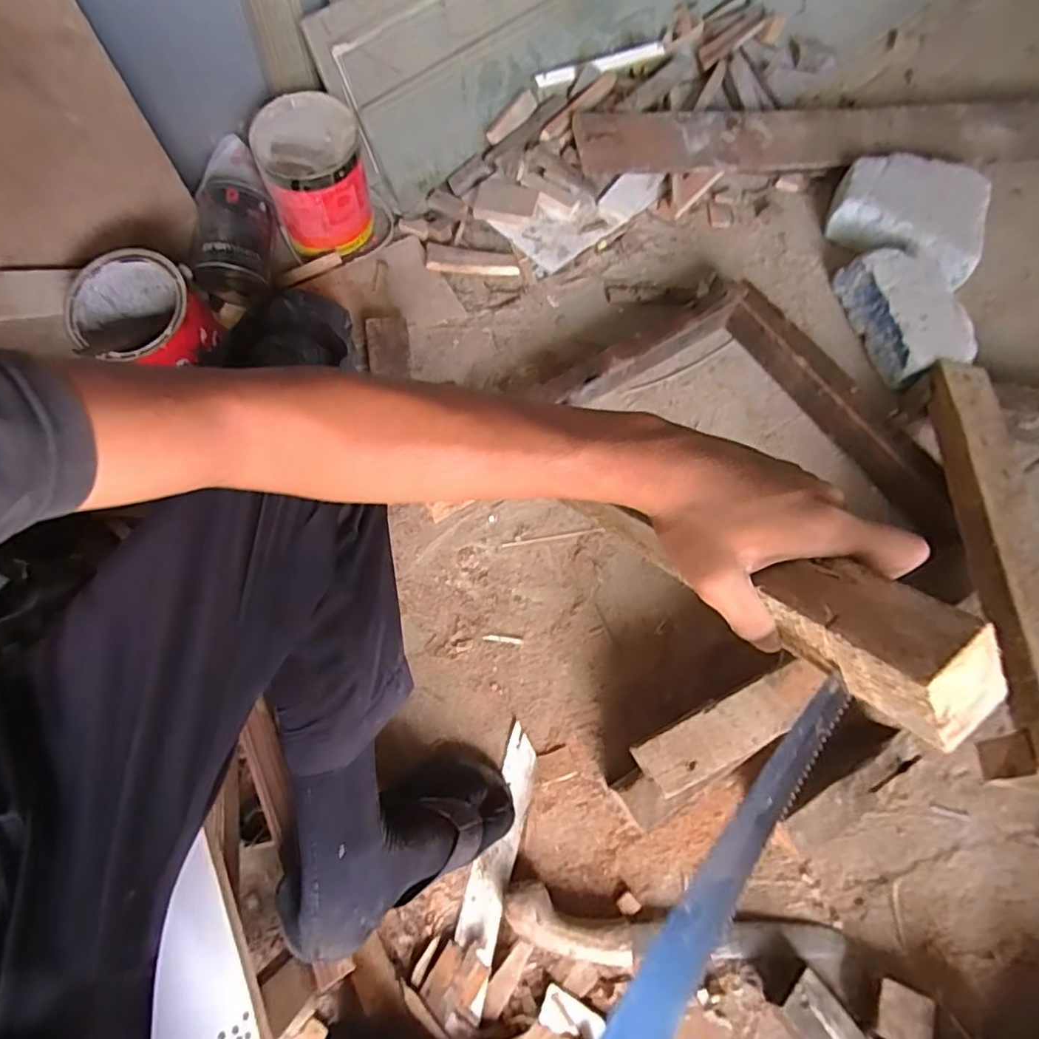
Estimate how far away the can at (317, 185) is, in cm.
87.6
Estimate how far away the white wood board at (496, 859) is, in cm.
64.2
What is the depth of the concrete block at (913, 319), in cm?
84.2
